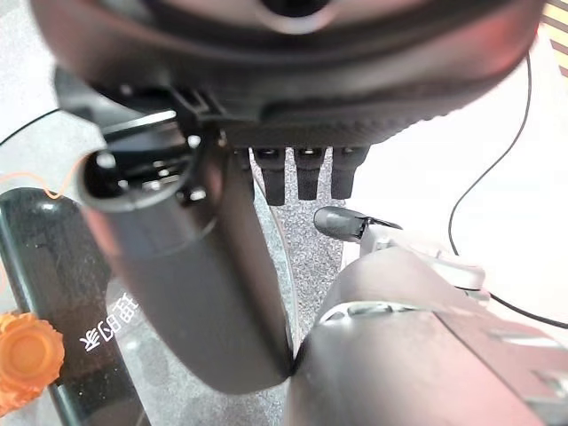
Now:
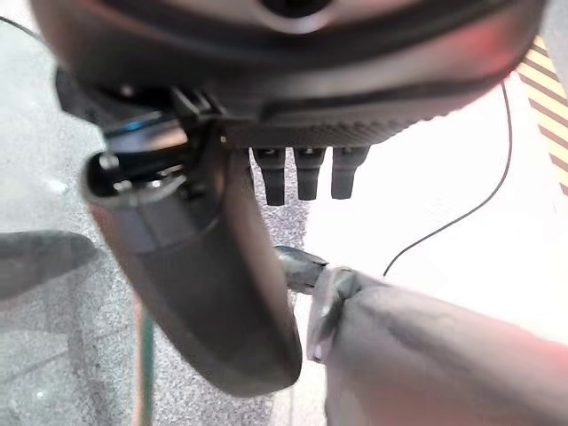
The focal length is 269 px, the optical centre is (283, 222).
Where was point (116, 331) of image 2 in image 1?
hidden
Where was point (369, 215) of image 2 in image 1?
[399, 171]
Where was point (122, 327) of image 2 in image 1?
hidden
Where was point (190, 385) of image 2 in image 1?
hidden
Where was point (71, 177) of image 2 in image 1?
hidden
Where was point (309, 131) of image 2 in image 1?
on the gripper
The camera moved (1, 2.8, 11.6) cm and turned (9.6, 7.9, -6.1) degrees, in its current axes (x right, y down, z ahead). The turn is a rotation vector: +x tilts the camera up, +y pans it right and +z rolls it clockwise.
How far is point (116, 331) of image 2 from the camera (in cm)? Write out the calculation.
Same point in image 1: hidden, so can't triangulate
Estimated depth: about 49.0 cm
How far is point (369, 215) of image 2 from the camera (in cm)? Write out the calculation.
Same point in image 1: (399, 171)
Lens distortion: small
Corrected for the turn = (399, 171) rotated by (-9.6, -7.9, 6.1) degrees = (358, 228)
Shift in y = 228 - 215 = 13 px
Pixels from centre = 228 - 222 = 6 px
Depth = (focal length * move down - pixels from centre * move ahead) / shift = (269 * 2.8 - 6 * 11.6) / 13 = (753.2 - 69.6) / 13 = 683.6 / 13 = 52.6 cm
